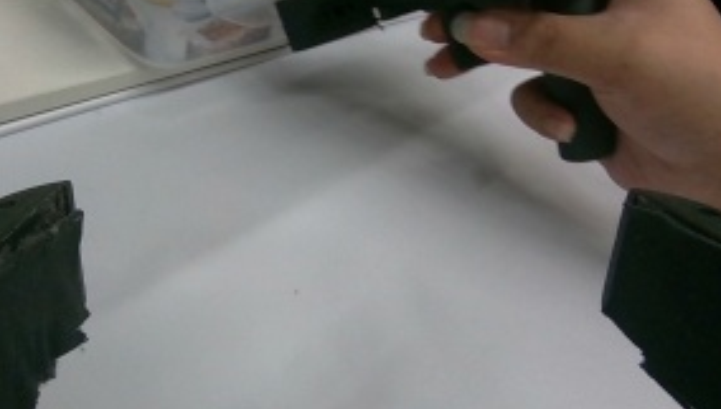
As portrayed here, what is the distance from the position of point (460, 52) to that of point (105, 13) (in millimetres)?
154

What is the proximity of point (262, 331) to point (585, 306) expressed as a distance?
145 millimetres

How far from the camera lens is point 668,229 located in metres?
0.09

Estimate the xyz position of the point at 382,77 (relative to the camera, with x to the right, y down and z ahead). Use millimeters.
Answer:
(12, -74, 323)

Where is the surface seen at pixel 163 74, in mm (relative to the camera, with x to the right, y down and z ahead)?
(-90, -59, 241)

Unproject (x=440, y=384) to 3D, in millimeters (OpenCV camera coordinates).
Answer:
(26, 61, 193)

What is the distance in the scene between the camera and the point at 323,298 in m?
0.20

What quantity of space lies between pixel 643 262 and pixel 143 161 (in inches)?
7.02

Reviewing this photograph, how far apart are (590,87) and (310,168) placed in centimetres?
11.5

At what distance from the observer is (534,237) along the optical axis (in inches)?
10.63

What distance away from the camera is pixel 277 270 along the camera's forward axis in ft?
0.65

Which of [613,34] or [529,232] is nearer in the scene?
[613,34]

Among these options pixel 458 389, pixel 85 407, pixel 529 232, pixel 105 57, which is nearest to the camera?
pixel 85 407

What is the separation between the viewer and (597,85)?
214 millimetres

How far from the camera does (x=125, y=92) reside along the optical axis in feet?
0.75

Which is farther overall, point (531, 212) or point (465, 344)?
point (531, 212)

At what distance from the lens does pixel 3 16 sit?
21.5cm

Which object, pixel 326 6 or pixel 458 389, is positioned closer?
pixel 458 389

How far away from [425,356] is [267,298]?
0.06 meters

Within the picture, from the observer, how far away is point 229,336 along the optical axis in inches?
6.84

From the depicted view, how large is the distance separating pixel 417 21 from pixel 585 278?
0.22 metres

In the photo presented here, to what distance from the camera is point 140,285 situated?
173 millimetres

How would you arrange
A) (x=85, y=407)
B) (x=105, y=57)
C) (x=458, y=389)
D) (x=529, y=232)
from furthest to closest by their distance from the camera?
(x=529, y=232) > (x=105, y=57) > (x=458, y=389) > (x=85, y=407)
